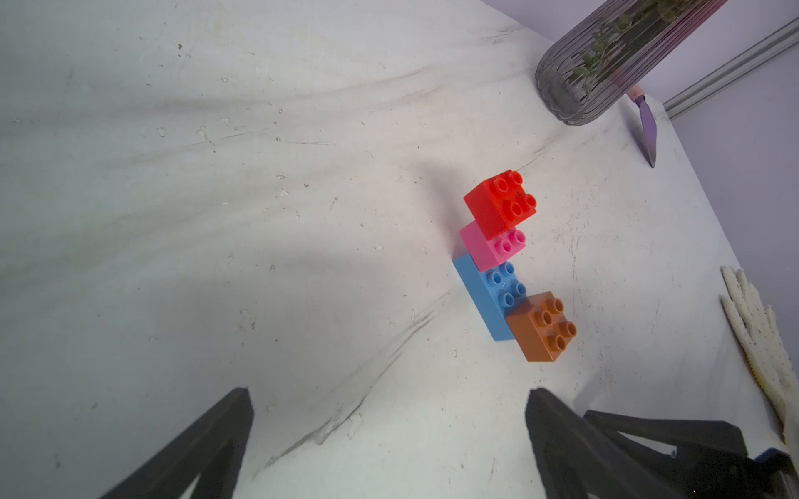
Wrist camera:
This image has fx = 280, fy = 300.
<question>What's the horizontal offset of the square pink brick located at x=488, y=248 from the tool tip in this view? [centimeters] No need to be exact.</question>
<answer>6 centimeters right</answer>
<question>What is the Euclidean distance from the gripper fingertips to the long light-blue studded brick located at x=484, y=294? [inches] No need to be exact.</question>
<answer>About 5 inches</answer>
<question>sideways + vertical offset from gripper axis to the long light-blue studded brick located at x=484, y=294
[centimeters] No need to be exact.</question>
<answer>6 centimeters right, 3 centimeters down</answer>
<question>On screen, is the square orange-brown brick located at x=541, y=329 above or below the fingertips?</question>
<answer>Above</answer>
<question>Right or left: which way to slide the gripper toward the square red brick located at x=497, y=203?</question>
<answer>Right</answer>
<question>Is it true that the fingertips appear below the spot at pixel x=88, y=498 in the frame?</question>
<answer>No</answer>
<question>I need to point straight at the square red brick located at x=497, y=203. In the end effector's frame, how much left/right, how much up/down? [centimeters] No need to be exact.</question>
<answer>6 centimeters right, 3 centimeters up</answer>
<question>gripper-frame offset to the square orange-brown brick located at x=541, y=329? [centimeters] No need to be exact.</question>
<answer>9 centimeters right, 4 centimeters down, 7 centimeters forward</answer>
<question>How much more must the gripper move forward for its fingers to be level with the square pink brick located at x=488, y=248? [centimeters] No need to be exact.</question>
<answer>About 10 centimeters</answer>
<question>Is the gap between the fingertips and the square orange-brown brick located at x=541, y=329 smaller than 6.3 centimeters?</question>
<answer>No</answer>
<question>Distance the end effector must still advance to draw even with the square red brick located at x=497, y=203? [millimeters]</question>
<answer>About 101 millimeters</answer>
